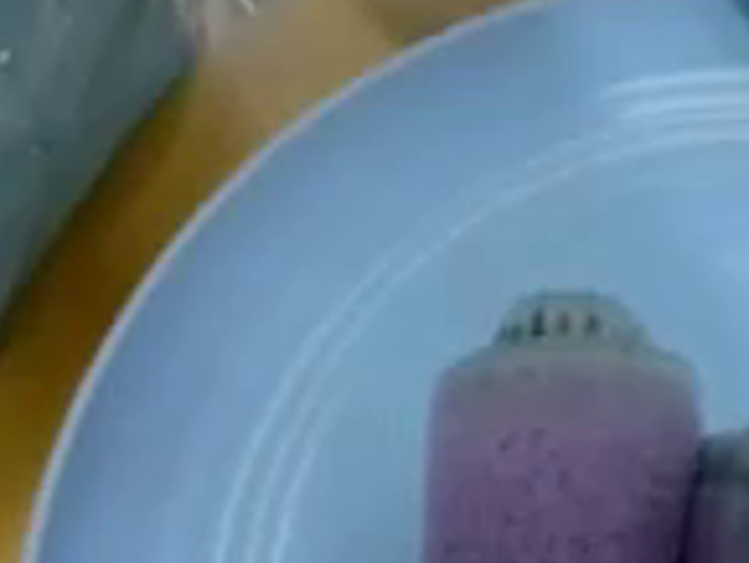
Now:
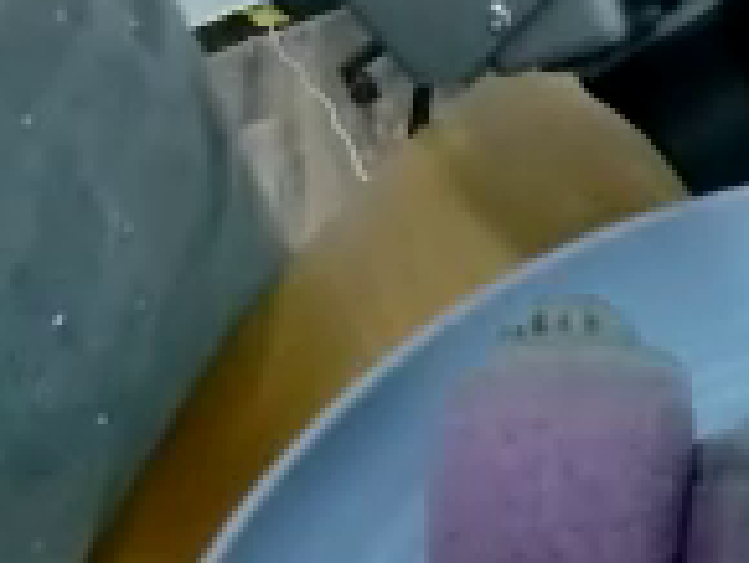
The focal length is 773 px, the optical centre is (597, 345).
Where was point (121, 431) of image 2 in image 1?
[48, 175]
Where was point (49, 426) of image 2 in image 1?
out of view
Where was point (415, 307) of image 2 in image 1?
[313, 92]
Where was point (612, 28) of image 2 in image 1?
out of view
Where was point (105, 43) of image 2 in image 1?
out of view
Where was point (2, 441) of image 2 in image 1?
out of view
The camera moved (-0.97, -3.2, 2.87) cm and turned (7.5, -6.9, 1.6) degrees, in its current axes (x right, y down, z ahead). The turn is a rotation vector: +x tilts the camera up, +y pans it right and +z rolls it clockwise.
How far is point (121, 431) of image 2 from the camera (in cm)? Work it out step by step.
Same point in image 1: (48, 175)
Lens distortion: too large to triangulate
Estimated depth ≈ 14.4 cm
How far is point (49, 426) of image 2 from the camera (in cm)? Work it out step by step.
Same point in image 1: out of view, so can't triangulate
Estimated depth ≈ 12.2 cm
